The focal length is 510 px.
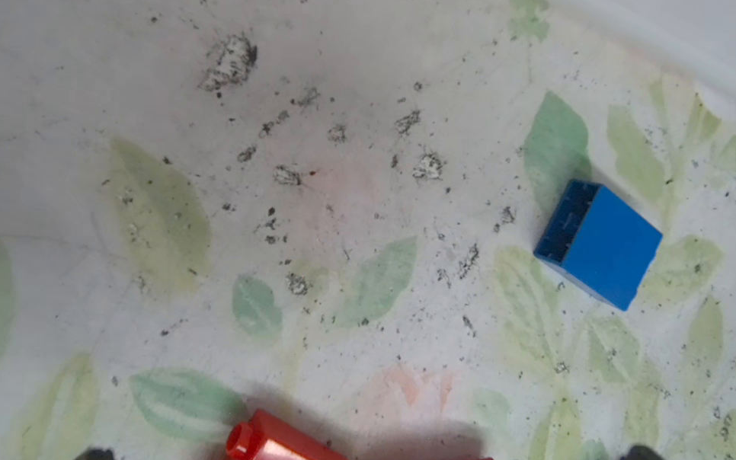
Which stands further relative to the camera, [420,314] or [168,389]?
[420,314]

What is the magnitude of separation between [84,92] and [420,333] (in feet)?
0.398

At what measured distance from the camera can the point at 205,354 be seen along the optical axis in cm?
15.3

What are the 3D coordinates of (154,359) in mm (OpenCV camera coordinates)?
(-60, 34, 147)

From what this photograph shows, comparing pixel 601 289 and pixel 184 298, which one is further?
pixel 601 289

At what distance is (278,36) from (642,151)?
14.7 centimetres

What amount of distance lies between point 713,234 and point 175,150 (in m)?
0.220

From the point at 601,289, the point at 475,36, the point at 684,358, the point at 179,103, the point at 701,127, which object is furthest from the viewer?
the point at 684,358

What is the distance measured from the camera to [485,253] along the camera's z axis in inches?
7.14

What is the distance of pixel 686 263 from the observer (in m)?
0.220

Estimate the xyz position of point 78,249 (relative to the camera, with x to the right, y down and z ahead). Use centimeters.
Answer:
(-7.5, 0.4, 13.5)

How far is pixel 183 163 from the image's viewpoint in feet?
0.458

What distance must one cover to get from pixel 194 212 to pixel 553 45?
13.1 cm

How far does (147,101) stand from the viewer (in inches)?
5.27

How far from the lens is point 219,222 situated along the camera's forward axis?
0.146m

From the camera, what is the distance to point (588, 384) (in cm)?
21.1

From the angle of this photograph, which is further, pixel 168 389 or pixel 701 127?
pixel 701 127

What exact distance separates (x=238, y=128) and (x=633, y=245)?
14.3 cm

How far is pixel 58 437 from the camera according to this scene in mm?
142

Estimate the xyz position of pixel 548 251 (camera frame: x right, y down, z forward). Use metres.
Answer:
(0.065, 0.007, 0.187)

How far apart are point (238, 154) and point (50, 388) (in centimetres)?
7.6

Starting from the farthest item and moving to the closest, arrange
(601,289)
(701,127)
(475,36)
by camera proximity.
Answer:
(701,127) → (601,289) → (475,36)

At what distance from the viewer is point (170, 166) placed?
139mm
